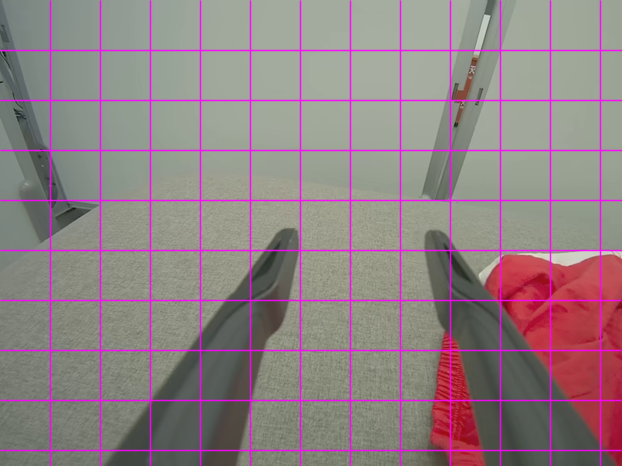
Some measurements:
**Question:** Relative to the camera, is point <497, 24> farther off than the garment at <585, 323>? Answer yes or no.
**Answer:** yes

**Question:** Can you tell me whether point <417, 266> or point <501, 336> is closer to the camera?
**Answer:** point <501, 336>

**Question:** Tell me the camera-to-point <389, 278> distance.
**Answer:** 28.5 cm

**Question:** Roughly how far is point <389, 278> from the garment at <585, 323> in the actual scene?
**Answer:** 14.8 cm

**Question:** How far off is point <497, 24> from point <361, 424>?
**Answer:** 70.3 cm

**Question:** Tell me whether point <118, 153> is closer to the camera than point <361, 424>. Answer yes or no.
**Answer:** no

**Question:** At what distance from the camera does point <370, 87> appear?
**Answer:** 64.4 cm

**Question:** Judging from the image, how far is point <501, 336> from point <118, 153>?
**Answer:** 95.7 cm

